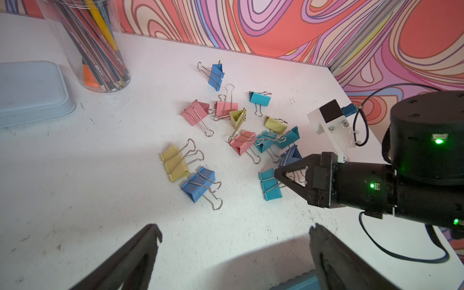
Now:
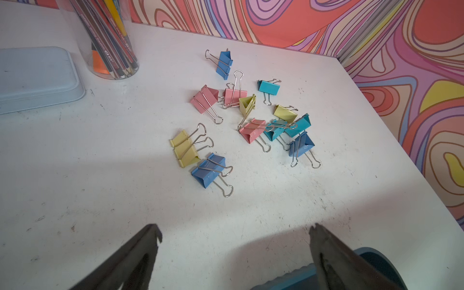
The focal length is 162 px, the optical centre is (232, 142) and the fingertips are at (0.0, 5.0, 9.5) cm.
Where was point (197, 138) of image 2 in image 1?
[187, 153]
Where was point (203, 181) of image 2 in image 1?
[192, 196]
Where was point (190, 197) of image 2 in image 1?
[179, 211]
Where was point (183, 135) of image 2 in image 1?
[173, 150]
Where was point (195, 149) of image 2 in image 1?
[185, 163]
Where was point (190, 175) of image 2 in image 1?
[179, 190]
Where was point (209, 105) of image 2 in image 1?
[199, 118]
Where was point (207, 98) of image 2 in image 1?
[198, 112]
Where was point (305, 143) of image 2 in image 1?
[293, 156]
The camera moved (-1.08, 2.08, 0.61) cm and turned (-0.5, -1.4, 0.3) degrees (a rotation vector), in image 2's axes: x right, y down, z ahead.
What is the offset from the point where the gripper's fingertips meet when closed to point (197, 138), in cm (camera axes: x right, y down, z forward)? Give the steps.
In image 1: (187, 153)
Lens distortion: small, but non-square pixels can throw off triangulation
Estimated depth ≈ 25.9 cm
Right of the camera = (x - centre x) × depth / focal length = (197 - 232) × 25.9 / 162 = -5.6 cm
Down from the camera = (y - centre y) × depth / focal length = (138 - 142) × 25.9 / 162 = -0.6 cm
From the fingertips = (right, down, depth) - fingertips = (-5.6, -0.6, 25.9) - (0.0, 5.0, 9.5) = (-5.6, -5.6, 16.4) cm
Is that point where the fingertips would close? no
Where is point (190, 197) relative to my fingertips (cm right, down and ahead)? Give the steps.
In image 1: (179, 211)
Lens distortion: small
Without the rotation = (179, 211) rotated by (0.5, 1.4, -0.3) degrees = (184, 209)
Parallax in y = 209 - 197 = 12 px
Pixels from centre = 209 - 142 = 67 px
Depth = (focal length × move down - pixels from centre × move ahead) / parallax = (162 × 2.08 - 67 × 0.61) / 12 = (336.96 - 40.87) / 12 = 296.09 / 12 = 24.7 cm
Right of the camera ≈ -6.4 cm
Down from the camera ≈ 7.9 cm
From the fingertips = (right, down, depth) - fingertips = (-6.4, 7.9, 24.7) - (0.0, 5.0, 9.5) = (-6.4, 2.9, 15.2) cm
Is that point where the fingertips would close? no
